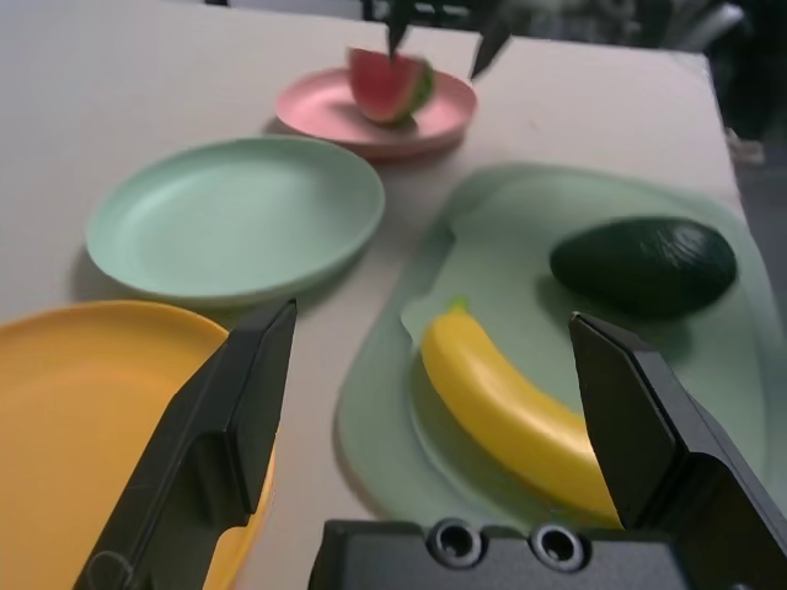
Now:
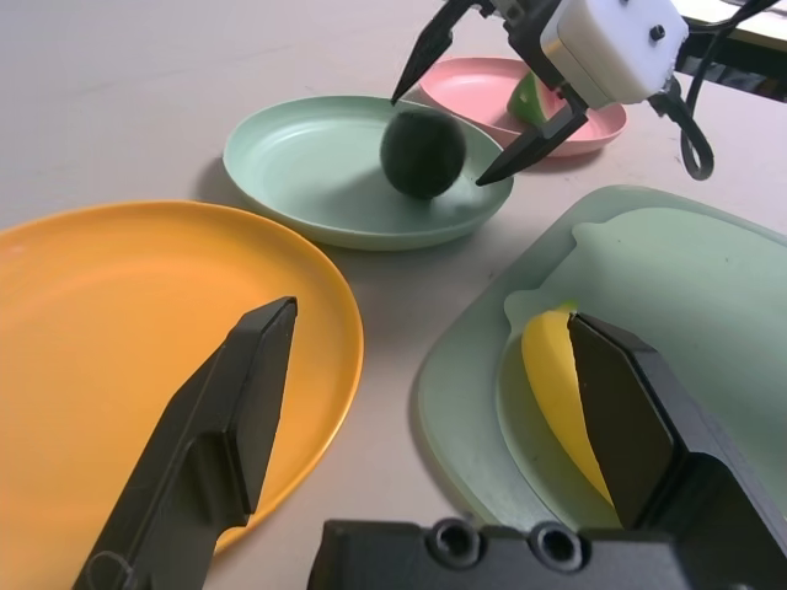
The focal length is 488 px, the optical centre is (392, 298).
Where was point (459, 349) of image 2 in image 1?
[368, 377]
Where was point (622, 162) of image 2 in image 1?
[483, 143]
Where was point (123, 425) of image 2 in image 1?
[45, 572]
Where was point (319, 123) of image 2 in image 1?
[182, 183]
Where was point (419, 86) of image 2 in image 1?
[275, 117]
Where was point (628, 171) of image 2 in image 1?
[490, 150]
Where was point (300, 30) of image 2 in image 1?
[142, 84]
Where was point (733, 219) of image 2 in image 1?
[589, 172]
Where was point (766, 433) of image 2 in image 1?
hidden
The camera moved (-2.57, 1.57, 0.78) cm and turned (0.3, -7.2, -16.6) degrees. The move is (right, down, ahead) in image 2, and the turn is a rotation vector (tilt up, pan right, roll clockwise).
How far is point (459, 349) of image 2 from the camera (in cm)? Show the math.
Match in image 1: (368, 377)
Lens distortion: small
With the camera's turn undone = (368, 377) rotated by (-0.3, 7.2, 16.6) degrees = (407, 378)
Parallax in x = 407 - 459 = -52 px
Pixels from centre = 407 - 392 = 15 px
Depth = (focal length × move right - pixels from centre × move ahead) / parallax = (488 × (-2.57) - 15 × 0.78) / (-52) = (-1254.16 - 11.7) / (-52) = -1265.86 / (-52) = 24.3 cm
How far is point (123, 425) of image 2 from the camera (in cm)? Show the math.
Match in image 1: (45, 572)
Lens distortion: small
With the camera's turn undone = (45, 572) rotated by (-0.3, 7.2, 16.6) degrees = (72, 459)
Parallax in x = 72 - 123 = -51 px
Pixels from centre = 72 - 392 = -320 px
Depth = (focal length × move right - pixels from centre × move ahead) / parallax = (488 × (-2.57) - (-320) × 0.78) / (-51) = (-1254.16 - (-249.6)) / (-51) = -1004.56 / (-51) = 19.7 cm
